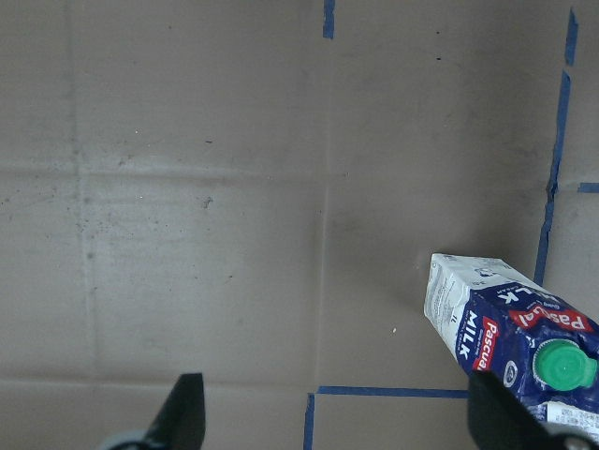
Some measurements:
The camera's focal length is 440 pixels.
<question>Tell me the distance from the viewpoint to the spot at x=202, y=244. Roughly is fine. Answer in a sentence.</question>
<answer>The camera is separated from the spot at x=202, y=244 by 18 inches.</answer>
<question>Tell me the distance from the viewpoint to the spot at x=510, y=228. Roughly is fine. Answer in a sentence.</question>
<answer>The camera is separated from the spot at x=510, y=228 by 18 inches.</answer>
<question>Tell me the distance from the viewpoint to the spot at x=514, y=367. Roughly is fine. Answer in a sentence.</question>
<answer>The camera is separated from the spot at x=514, y=367 by 11 inches.</answer>
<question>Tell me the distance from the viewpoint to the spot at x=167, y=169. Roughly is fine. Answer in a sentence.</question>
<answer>The camera is separated from the spot at x=167, y=169 by 17 inches.</answer>
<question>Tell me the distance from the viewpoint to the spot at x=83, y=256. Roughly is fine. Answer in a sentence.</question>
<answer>The camera is separated from the spot at x=83, y=256 by 18 inches.</answer>
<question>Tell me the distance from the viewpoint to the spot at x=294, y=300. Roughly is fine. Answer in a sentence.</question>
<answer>The camera is separated from the spot at x=294, y=300 by 18 inches.</answer>
